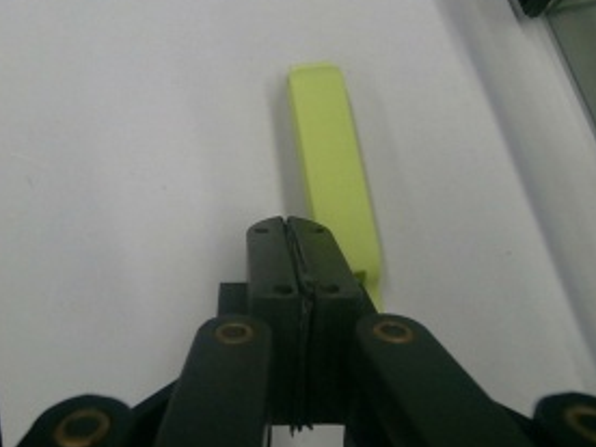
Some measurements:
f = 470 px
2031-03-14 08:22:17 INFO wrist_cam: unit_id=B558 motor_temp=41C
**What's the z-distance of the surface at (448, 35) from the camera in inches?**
5.2in

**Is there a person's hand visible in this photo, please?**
No, there is no hand visible in the photo.

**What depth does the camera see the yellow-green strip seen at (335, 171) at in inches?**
4.4in

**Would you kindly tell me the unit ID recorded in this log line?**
The unit ID recorded in the log line is B558.

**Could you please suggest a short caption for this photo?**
Gripper over a lime-coloured bar

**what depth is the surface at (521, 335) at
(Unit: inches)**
4.5in

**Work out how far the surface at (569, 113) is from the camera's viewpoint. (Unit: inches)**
5.0in

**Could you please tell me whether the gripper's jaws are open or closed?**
Closed, or very nearly so

